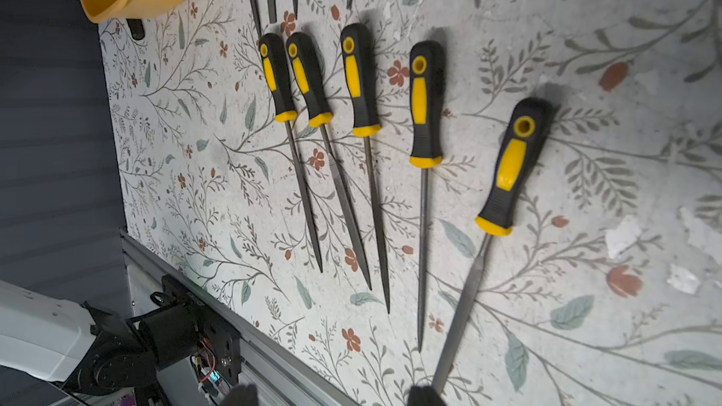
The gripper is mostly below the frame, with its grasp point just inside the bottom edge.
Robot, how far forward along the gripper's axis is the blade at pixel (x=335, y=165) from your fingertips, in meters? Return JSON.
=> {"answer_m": 0.176}
